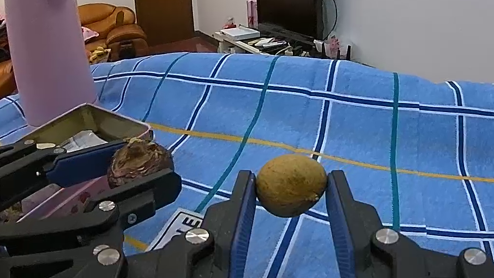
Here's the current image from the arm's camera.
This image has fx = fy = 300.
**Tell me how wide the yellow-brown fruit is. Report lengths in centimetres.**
2.8

